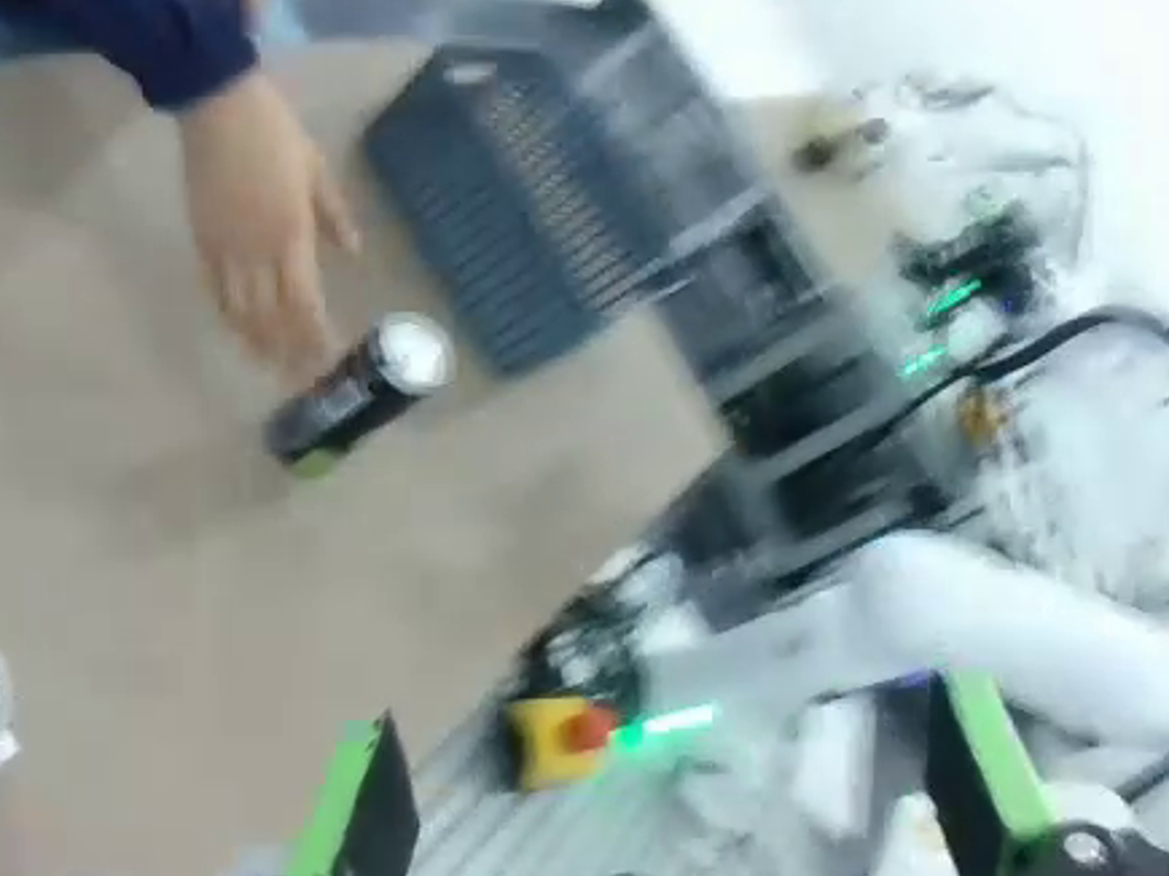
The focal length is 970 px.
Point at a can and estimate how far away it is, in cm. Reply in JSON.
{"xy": [401, 358], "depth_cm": 60.2}
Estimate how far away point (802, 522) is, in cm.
309.7
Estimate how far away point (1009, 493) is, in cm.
262.1
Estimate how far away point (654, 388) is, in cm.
111.9
